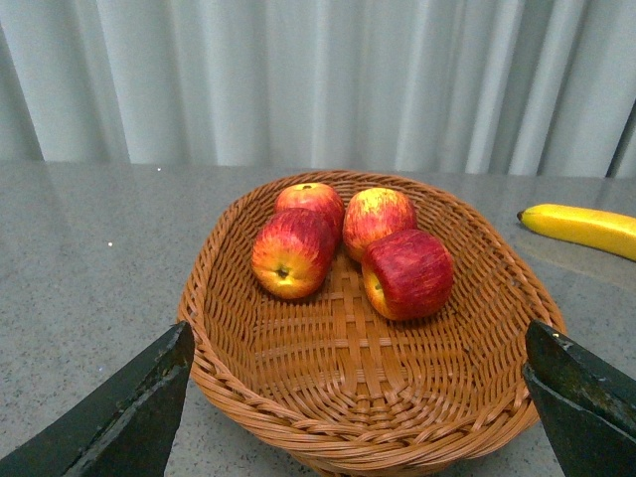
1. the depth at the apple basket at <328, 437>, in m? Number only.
0.168
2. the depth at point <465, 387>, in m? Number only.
0.257
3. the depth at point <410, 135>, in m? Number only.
0.650
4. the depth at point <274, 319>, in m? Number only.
0.315
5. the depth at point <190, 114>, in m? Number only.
0.669
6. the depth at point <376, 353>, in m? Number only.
0.288
